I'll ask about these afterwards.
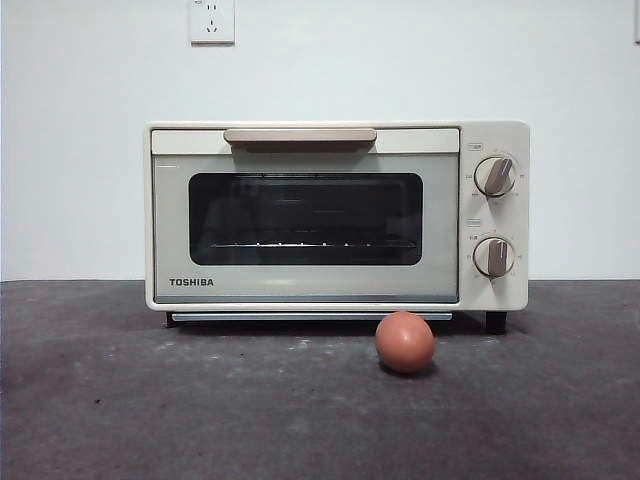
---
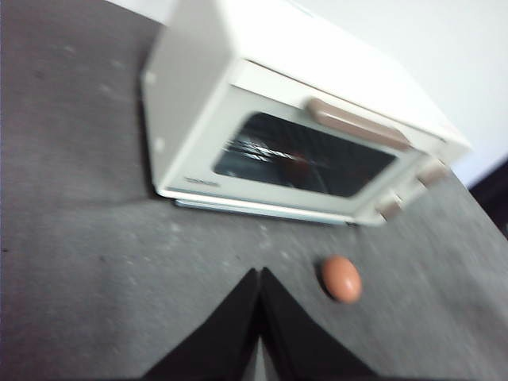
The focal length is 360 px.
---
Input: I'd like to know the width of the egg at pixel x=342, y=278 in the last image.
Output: Best guess: 47 millimetres.
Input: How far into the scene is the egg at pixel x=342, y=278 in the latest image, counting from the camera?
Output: Close to 446 millimetres.
